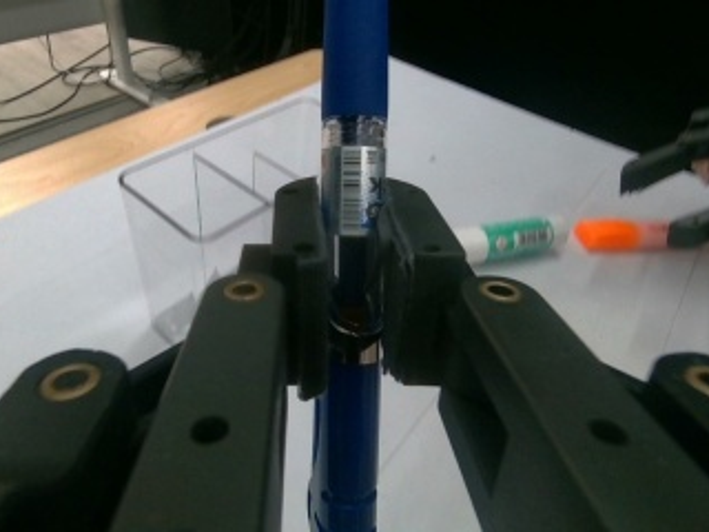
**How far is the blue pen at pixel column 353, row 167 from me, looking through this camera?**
about 10.4 cm

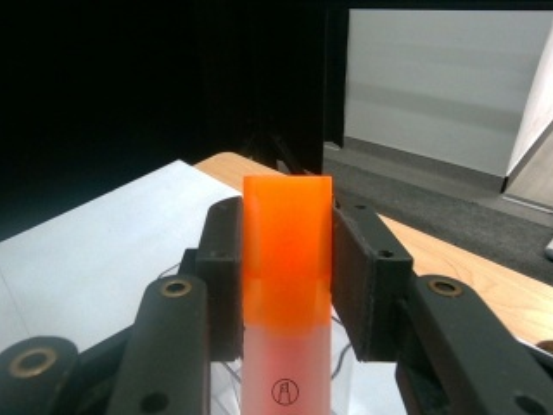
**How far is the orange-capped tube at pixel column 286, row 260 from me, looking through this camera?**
about 8.9 cm

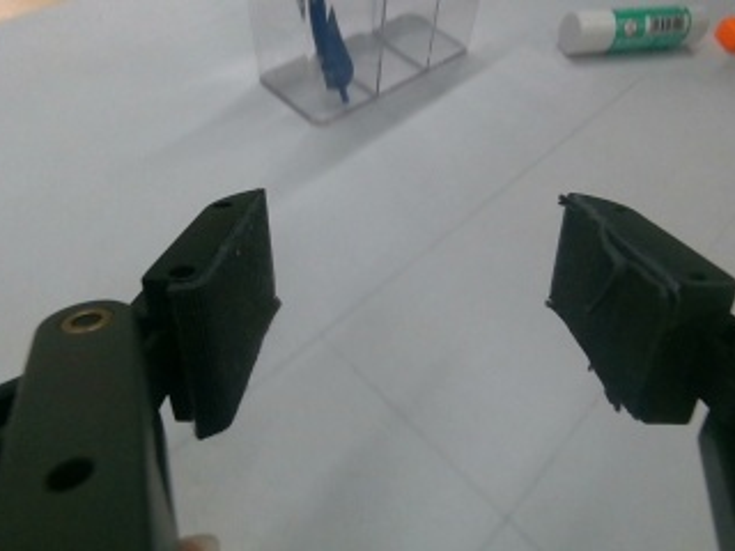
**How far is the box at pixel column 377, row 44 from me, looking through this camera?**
about 25.6 cm

